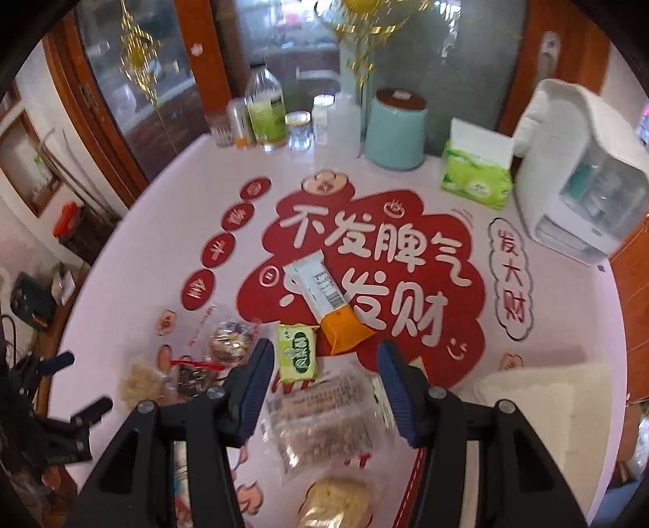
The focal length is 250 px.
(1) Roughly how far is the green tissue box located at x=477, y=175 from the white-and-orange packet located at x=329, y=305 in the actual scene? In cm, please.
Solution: 32.3 centimetres
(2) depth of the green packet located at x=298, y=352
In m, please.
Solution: 0.252 metres
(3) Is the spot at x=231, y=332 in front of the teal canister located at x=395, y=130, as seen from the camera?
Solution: yes
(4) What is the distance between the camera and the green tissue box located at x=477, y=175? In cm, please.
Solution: 32.9 centimetres
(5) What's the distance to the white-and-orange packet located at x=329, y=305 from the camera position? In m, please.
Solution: 0.274 metres
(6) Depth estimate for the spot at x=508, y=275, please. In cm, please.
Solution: 30.0 centimetres
